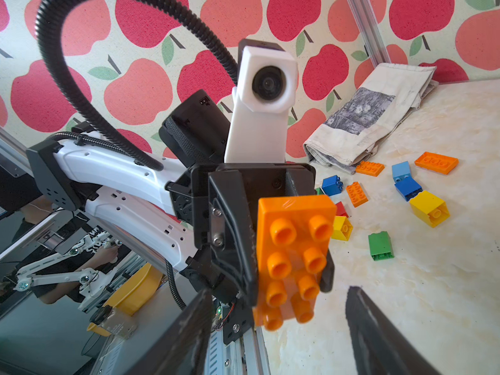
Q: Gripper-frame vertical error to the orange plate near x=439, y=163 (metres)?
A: 0.060 metres down
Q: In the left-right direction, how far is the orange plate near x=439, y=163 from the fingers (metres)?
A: 0.301 metres right
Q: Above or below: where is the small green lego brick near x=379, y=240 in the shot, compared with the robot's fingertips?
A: above
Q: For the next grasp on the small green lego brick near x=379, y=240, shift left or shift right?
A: right
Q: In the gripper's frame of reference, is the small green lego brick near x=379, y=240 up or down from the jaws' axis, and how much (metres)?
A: 0.152 metres down
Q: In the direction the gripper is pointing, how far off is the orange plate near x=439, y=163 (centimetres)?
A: 30.6 centimetres
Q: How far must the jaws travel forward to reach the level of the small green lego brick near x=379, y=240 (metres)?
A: 0.213 metres
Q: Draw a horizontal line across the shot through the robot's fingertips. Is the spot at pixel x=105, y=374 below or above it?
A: below
